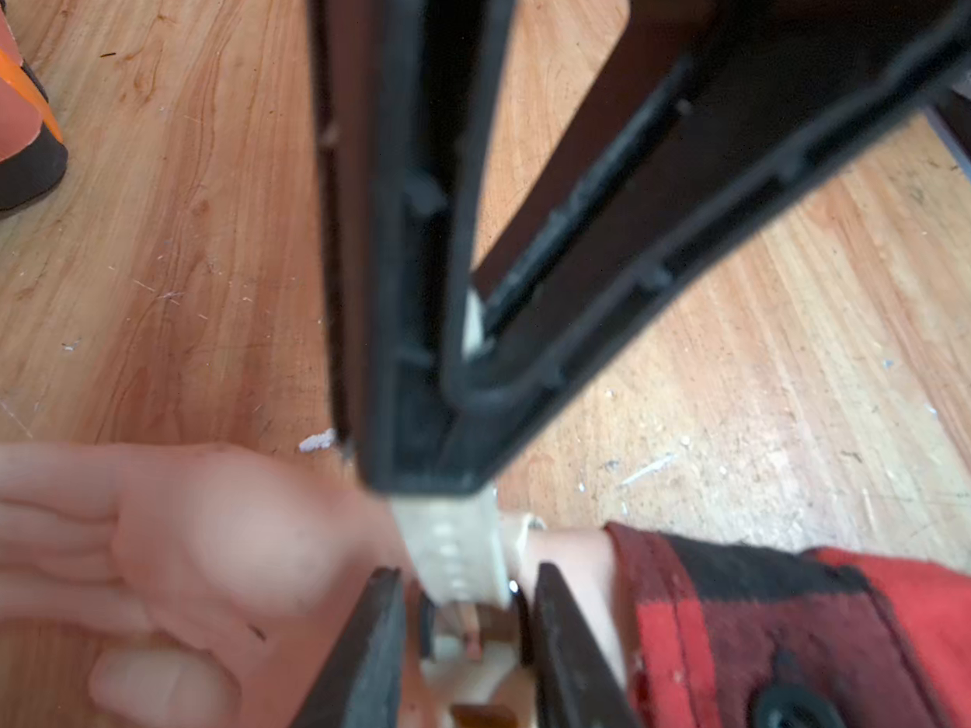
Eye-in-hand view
<question>I need the distance from the fingertips to the plaid sleeve. Measure in metres. Format: JSON</question>
<answer>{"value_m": 0.107}</answer>
